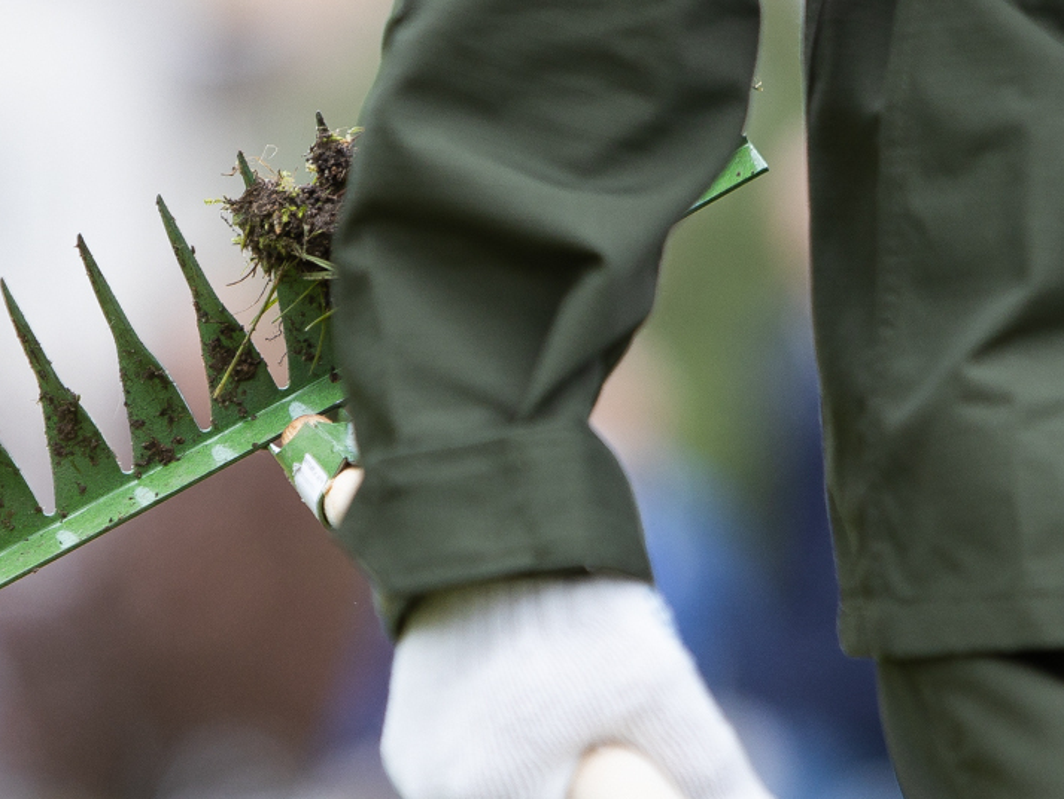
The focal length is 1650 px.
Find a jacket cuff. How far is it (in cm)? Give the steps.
Location: (491, 515)
Opposite edges: (337, 537), (631, 494)
Size in the image = √((631 - 337)² + (537 - 494)²) = 297 px
Physical size ≈ 12.0 cm
Depth = focal length × physical size / size in the image = 1650 × 12.0 / 297 = 66.7 cm
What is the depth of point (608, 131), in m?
0.725
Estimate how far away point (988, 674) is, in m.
0.681
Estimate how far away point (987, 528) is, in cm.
68.7
